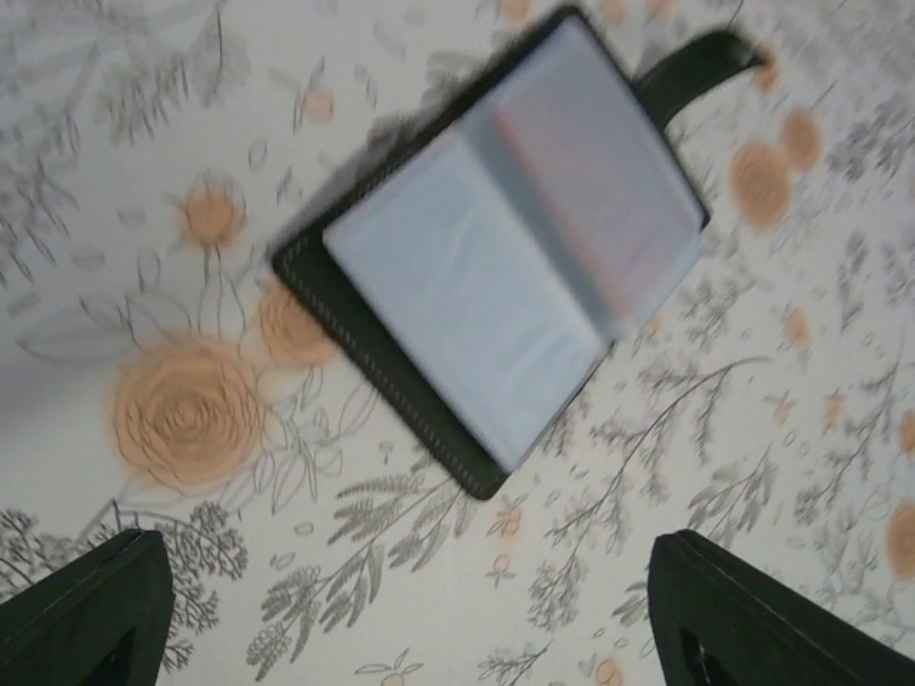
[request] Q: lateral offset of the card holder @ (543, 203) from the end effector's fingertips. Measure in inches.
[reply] 1.7in to the right.
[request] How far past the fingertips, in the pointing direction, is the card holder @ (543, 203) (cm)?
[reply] Around 13.8cm.
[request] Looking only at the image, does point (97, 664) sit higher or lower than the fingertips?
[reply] Lower.
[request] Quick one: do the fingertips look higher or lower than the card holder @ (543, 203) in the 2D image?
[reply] Lower.
